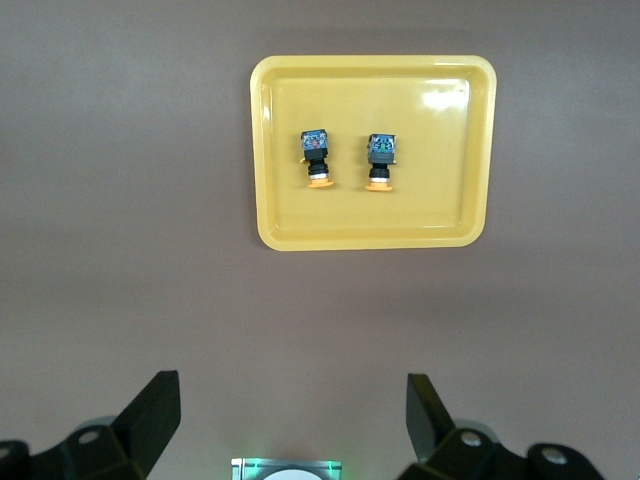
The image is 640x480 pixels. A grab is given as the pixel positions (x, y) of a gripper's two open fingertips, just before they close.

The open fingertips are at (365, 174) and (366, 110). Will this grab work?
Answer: No

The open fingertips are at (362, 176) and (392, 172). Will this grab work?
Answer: Yes

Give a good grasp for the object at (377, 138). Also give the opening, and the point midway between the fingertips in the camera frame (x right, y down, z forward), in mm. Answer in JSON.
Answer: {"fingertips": [[359, 161], [400, 162]], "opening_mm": 60, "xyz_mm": [83, -115, 561]}

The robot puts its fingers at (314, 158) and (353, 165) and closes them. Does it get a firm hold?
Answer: No

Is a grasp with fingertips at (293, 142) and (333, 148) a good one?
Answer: Yes

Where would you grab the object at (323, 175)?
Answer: [[298, 161], [333, 156]]

